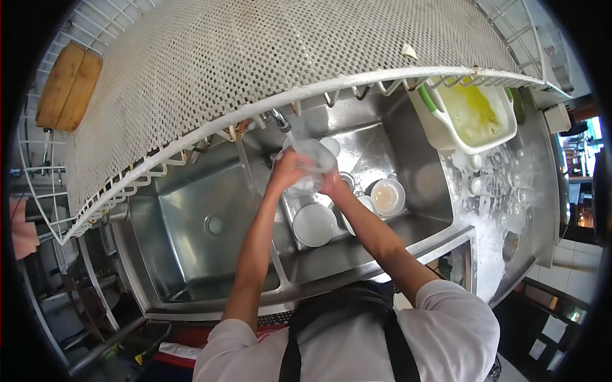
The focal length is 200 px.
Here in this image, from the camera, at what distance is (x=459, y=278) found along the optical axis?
2.442ft

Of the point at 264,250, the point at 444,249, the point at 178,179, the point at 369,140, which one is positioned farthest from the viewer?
the point at 369,140

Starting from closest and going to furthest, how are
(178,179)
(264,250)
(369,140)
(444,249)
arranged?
(264,250) < (444,249) < (178,179) < (369,140)

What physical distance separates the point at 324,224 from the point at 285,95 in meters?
0.837

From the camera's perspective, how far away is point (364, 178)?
93.6cm

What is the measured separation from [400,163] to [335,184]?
22.50 inches

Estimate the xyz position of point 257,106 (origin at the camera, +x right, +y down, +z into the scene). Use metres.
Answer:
(-0.026, -0.044, 0.086)

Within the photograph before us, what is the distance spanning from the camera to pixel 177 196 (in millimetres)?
765

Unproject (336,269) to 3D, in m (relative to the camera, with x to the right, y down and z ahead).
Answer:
(0.115, 0.318, 0.813)

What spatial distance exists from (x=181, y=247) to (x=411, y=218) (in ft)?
3.774

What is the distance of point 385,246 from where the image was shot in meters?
0.400

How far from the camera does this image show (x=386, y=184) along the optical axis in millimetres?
908

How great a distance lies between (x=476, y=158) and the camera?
1.740 feet

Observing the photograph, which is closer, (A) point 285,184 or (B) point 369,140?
(A) point 285,184

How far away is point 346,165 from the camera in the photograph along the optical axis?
95.9 centimetres

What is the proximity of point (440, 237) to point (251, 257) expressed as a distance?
60.4 centimetres

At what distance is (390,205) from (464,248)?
1.405 ft

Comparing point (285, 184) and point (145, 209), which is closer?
point (285, 184)

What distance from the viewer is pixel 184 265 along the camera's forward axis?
0.762 metres

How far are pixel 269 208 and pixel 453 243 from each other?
0.609 metres

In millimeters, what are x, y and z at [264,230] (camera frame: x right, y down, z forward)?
(-100, 75, 421)

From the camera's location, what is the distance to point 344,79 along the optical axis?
0.085 meters

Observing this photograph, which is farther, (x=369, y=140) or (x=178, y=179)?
(x=369, y=140)
